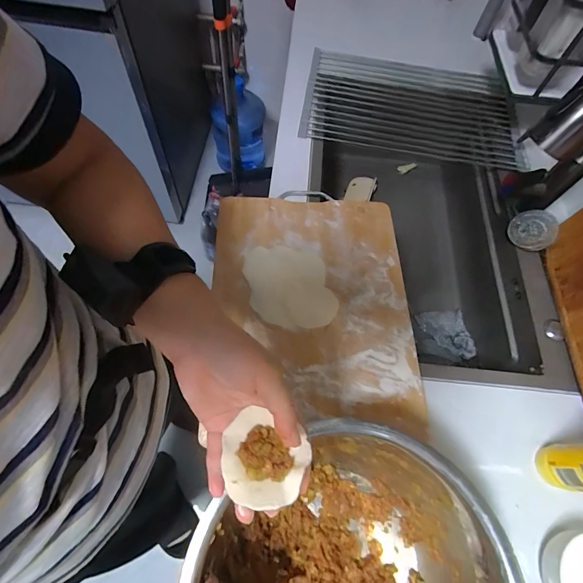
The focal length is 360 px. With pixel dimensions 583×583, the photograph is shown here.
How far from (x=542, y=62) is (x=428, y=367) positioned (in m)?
0.501

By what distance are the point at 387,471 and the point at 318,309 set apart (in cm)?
22.3

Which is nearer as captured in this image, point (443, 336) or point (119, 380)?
point (119, 380)

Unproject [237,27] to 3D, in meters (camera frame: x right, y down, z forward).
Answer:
(-0.199, -0.971, 1.293)

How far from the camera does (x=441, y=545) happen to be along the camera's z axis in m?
0.393

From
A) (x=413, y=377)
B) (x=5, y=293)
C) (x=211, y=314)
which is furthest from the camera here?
(x=413, y=377)

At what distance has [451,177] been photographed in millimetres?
886

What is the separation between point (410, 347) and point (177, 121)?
128.4 centimetres

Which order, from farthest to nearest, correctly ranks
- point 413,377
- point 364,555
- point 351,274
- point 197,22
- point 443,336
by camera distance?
point 197,22 → point 443,336 → point 351,274 → point 413,377 → point 364,555

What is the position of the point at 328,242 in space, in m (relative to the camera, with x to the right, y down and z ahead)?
(0.061, -0.080, 0.577)

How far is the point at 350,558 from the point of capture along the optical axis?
1.301ft

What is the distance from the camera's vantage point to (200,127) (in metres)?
1.431

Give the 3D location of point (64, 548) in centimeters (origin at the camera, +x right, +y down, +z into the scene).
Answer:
(-19.2, 21.7, 30.4)

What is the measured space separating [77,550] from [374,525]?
314 mm

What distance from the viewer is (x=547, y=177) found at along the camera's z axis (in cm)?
56.4

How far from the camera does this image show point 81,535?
31.2 centimetres

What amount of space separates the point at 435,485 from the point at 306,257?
0.340 meters

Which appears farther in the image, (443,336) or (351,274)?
(443,336)

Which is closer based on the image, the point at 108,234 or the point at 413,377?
the point at 108,234

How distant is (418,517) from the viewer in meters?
0.420

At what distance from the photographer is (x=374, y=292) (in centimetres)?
54.3

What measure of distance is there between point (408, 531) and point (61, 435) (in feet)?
1.283

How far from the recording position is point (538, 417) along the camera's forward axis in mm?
516
